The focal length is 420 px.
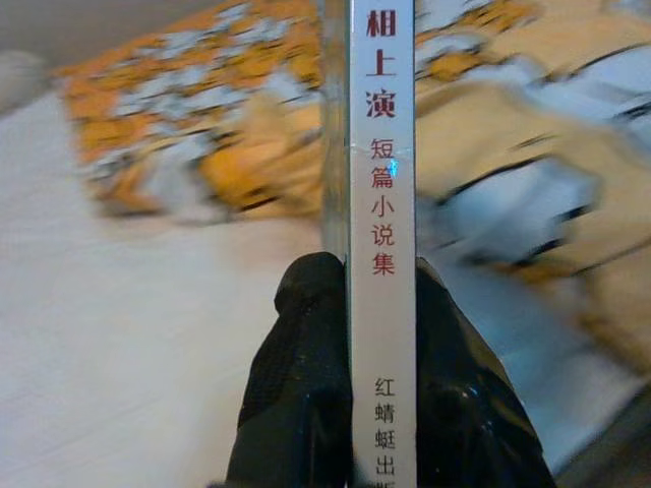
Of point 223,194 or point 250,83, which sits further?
point 250,83

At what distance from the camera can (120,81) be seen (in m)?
0.871

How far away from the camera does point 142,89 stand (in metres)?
0.800

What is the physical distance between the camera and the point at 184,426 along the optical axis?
296mm

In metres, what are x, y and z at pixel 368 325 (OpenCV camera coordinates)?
(0.006, 0.012, 0.061)

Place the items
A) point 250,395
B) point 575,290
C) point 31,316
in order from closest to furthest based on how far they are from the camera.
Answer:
1. point 250,395
2. point 575,290
3. point 31,316

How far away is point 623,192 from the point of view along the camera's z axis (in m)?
0.318

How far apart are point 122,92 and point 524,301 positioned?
839 millimetres

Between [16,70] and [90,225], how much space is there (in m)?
0.747

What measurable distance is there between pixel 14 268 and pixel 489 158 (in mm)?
513

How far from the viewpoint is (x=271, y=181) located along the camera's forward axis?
38.6 centimetres

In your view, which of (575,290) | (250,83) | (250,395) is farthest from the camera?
(250,83)

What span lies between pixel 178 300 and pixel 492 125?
32.7cm

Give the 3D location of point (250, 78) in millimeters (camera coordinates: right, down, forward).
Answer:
(-139, -291, 712)

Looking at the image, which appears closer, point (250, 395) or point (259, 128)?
point (250, 395)

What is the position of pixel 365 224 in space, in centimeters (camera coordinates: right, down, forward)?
(0.5, -0.3, 6.4)

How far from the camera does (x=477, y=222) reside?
0.303 metres

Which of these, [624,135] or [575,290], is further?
[624,135]

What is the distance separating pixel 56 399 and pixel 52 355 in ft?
0.162

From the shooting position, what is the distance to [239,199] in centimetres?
42.3

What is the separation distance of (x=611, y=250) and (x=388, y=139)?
0.300 metres

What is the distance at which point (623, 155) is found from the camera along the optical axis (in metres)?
0.350

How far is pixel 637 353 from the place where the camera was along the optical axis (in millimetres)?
300
